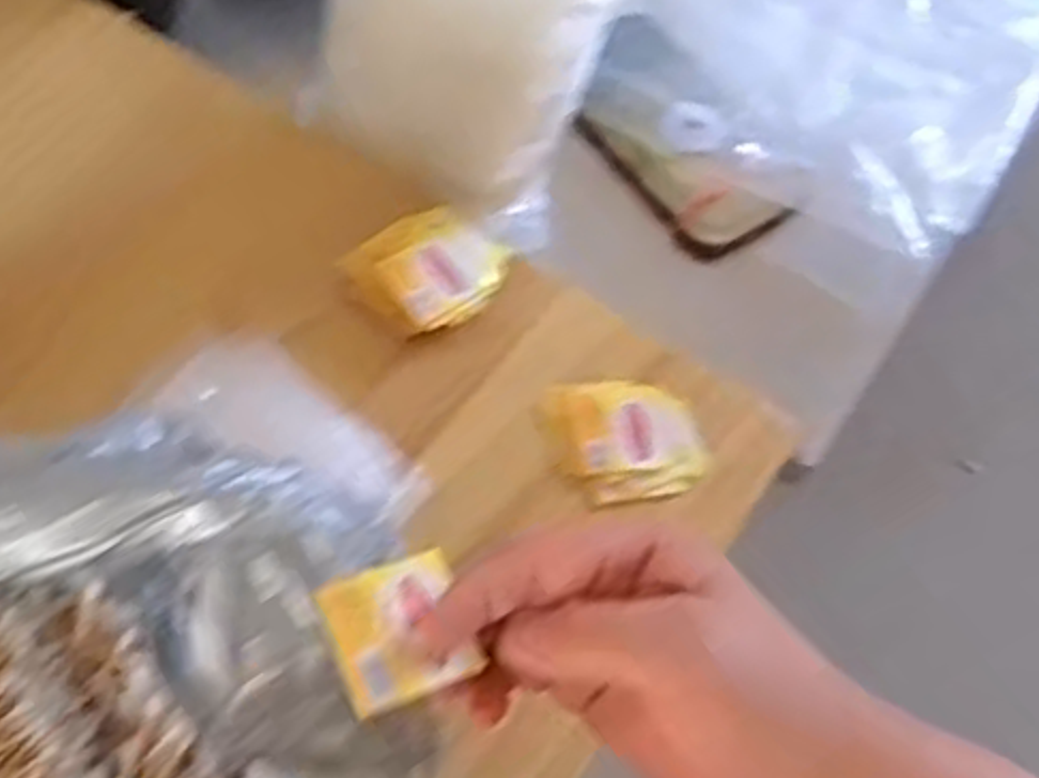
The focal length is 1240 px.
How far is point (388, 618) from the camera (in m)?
0.37
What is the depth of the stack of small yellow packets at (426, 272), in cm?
60.7
